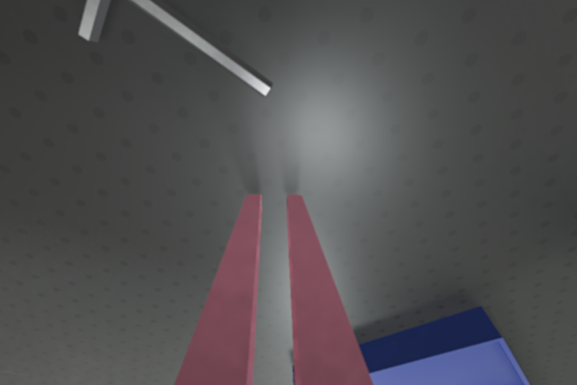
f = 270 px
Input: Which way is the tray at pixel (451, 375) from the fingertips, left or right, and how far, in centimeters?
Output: 10.9 cm right
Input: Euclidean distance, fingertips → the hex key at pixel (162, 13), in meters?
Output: 0.056 m
